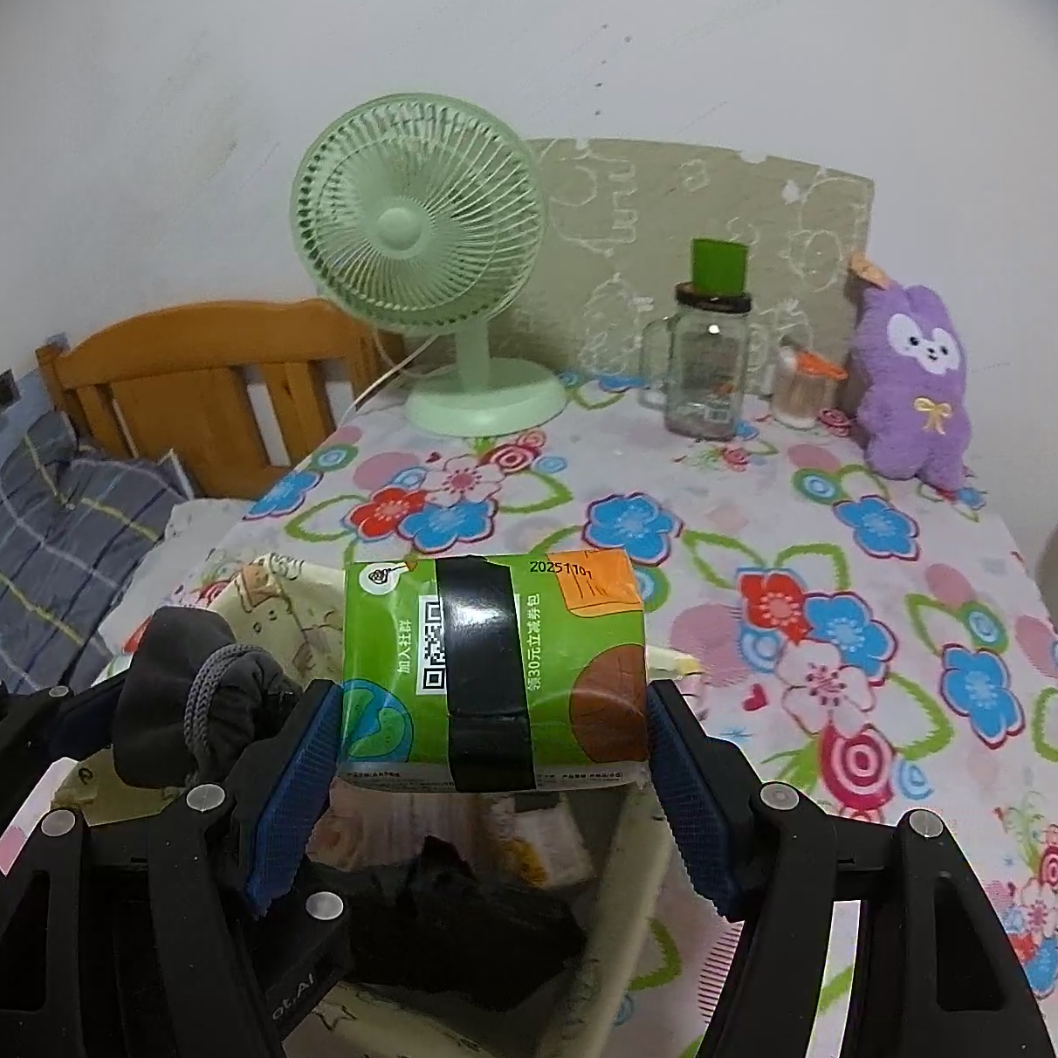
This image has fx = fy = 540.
[request] Determine whether the tissue pack is narrower than 15 centimetres. Yes or no?
[reply] yes
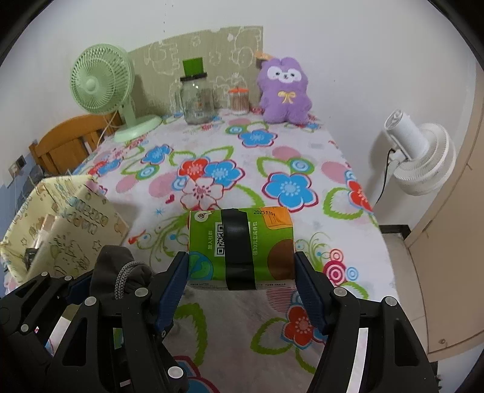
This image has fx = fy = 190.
[request] Determine whether the green tissue pack is narrower than 3.6 centimetres. Yes or no?
[reply] no
